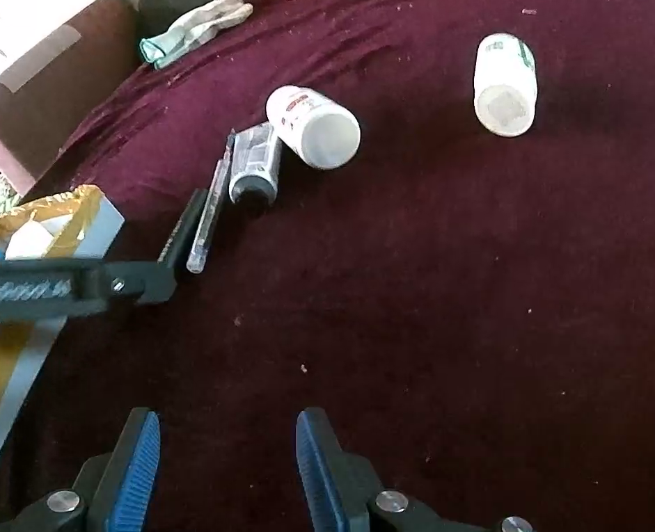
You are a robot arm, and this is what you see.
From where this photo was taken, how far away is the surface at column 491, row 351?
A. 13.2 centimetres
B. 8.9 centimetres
A
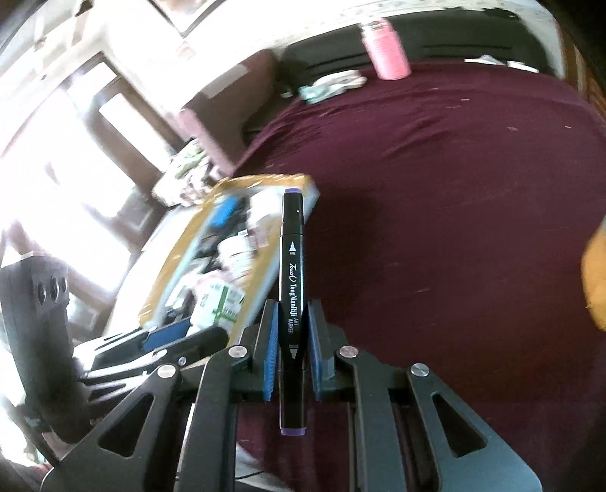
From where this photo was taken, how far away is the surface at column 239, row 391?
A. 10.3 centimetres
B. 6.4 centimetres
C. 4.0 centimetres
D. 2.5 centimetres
B
